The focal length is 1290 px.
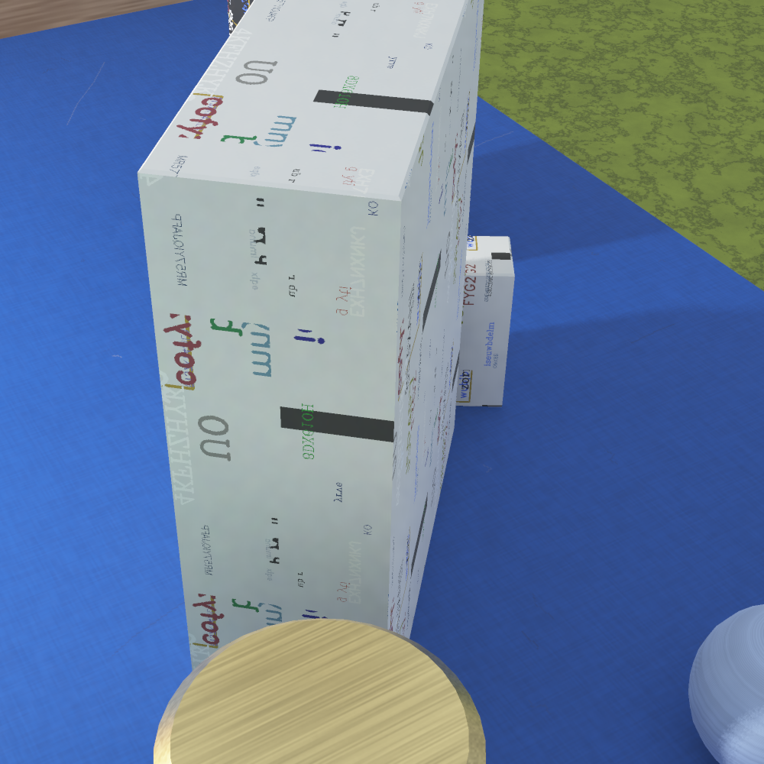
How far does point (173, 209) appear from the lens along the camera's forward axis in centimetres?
29.6

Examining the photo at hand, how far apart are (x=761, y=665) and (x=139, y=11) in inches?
26.17

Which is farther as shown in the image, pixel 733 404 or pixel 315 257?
pixel 733 404

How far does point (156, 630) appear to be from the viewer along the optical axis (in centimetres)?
45.1

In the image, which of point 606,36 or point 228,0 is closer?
point 228,0

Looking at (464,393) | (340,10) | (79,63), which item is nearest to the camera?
(340,10)

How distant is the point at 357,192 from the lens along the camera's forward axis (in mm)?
286

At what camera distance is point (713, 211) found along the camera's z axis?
2.092 m

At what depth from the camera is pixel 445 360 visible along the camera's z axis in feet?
1.493

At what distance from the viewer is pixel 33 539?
48.5 cm

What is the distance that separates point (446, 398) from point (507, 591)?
7.4 cm

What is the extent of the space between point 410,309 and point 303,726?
0.348ft

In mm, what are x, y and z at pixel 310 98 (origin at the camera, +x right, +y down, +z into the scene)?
(-18, -70, 321)

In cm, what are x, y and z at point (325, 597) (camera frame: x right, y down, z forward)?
(-1.6, 6.1, 36.7)

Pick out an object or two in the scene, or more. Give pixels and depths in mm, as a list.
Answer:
- box (313,307): 306 mm

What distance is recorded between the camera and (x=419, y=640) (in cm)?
45.0

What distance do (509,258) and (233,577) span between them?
0.674 ft

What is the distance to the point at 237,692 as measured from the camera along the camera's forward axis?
0.295m
